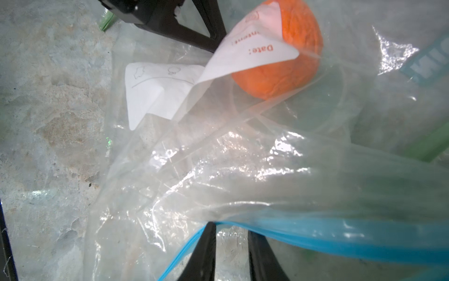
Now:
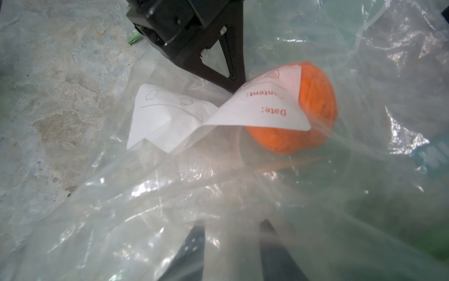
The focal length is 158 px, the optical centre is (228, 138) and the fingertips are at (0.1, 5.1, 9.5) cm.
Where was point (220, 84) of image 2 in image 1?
[202, 46]
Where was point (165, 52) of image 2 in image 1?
[138, 17]
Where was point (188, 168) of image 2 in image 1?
[192, 135]
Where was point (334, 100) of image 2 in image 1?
[317, 27]
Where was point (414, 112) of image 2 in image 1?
[402, 27]
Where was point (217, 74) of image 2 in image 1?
[197, 34]
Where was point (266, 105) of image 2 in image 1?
[252, 47]
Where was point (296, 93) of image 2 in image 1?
[278, 29]
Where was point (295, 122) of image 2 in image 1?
[282, 53]
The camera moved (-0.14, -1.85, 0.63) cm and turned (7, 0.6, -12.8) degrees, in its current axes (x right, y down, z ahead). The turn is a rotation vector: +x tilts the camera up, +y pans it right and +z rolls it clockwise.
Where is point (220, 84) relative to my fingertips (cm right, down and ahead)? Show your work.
Match in image 1: (202, 46)
Lens distortion: small, but non-square pixels can throw off triangulation
Depth ≈ 14.4 cm
Right of the camera ≈ -0.7 cm
Down from the camera ≈ -4.6 cm
Offset = (right, down, depth) - fingertips = (-0.7, -4.6, 14.4) - (0.1, 5.1, 9.5) = (-0.8, -9.7, 4.9) cm
Would the fingertips close on that exact spot? no
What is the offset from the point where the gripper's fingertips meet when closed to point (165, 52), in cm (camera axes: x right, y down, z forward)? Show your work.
Match in image 1: (138, 17)
Lens distortion: small
Without the rotation = (138, 17) rotated by (-7, -0.6, 12.8) degrees = (168, 29)
Shift in y = 29 - 52 = -23 px
Pixels from centre = 29 - 138 = -109 px
Depth = (focal length * move down - pixels from centre * move ahead) / shift = (158 * (-1.85) - (-109) * 0.63) / (-23) = (-292.3 - (-68.67)) / (-23) = -223.63 / (-23) = 9.7 cm
Right of the camera ≈ -3.9 cm
Down from the camera ≈ -5.0 cm
Offset = (right, down, depth) - fingertips = (-3.9, -5.0, 9.7) - (0.1, 5.1, 9.5) = (-4.0, -10.1, 0.2) cm
Would the fingertips close on that exact spot? no
